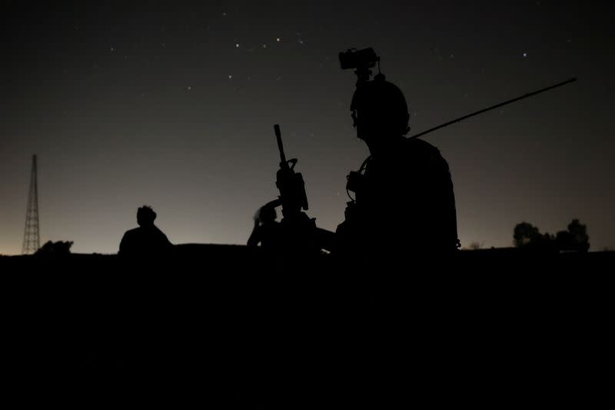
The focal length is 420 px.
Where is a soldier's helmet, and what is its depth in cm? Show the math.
Position in the image: (379, 109)
Edge pixels: (365, 81), (392, 135)
Span in pixels = sqrt((392 - 365)^2 + (135 - 81)^2) = 60 px
Actual span: about 25.0 cm
Depth = focal length * actual span / span in pixels = 420 * 25.0 / 60 = 175.0 cm
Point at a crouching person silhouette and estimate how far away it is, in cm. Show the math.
Position in the image: (145, 237)
Edge pixels: (141, 255), (150, 207)
Span in pixels = sqrt((150 - 141)^2 + (255 - 207)^2) = 49 px
Actual span: about 51.4 cm
Depth = focal length * actual span / span in pixels = 420 * 51.4 / 49 = 440.6 cm
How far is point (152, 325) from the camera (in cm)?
127.1
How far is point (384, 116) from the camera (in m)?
1.72
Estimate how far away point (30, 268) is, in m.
1.36
